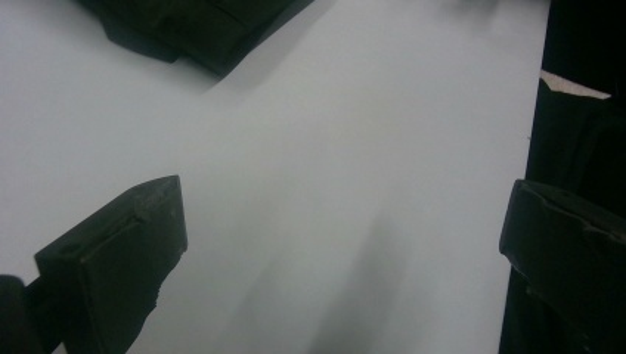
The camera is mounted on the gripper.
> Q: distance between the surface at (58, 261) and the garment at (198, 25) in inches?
The distance is about 6.2 inches.
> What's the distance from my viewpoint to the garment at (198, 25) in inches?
That's 6.9 inches.
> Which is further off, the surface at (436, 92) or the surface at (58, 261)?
It's the surface at (436, 92).
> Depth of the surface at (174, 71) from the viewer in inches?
Its depth is about 7.4 inches.
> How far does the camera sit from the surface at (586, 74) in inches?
It's roughly 42.7 inches from the lens.
